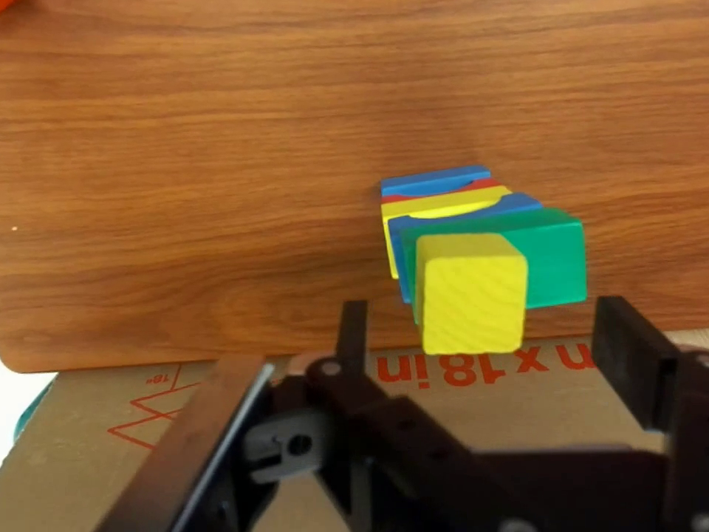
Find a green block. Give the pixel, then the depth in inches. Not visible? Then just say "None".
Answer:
(557,266), 7.0 inches
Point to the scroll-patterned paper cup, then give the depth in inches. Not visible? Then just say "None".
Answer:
None
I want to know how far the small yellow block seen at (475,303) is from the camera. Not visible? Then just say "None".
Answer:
6.2 inches.
